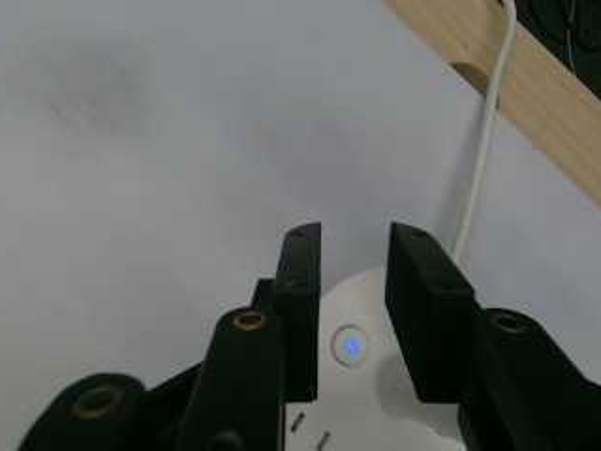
Operator: whats closer to the camera the spot at pixel (449, 207) or the spot at pixel (153, 275)
Robot: the spot at pixel (153, 275)
Operator: Taking 4 in as the threshold, is the spot at pixel (487, 177) beyond it from the camera? Answer yes or no.
Robot: yes
Operator: Estimate the camera's range to the white power strip at pixel (385, 395). Give it in inches.
Robot: 6.5 in
Operator: Which one is deeper in the image, the wooden edge strip at pixel (575, 123) or the spot at pixel (8, 307)?
Robot: the wooden edge strip at pixel (575, 123)
Operator: The spot at pixel (573, 83) is further than the spot at pixel (211, 42) by how much, in inches?
Robot: 2.4 in
Operator: From this vantage point, how far off is the spot at pixel (532, 38), in inches?
Robot: 11.4 in
